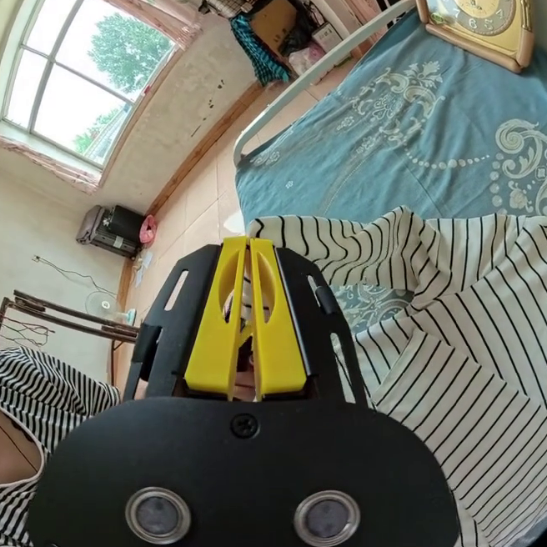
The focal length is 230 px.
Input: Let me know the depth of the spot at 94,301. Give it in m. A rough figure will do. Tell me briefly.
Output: The camera sees the spot at 94,301 at a depth of 2.37 m.
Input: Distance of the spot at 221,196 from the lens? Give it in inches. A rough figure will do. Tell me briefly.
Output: The camera sees the spot at 221,196 at a depth of 72 in.
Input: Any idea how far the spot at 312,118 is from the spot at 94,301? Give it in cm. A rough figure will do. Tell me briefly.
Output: distance from the spot at 312,118 to the spot at 94,301 is roughly 305 cm
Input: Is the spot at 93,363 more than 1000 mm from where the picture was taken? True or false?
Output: True
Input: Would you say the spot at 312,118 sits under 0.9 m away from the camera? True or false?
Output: True
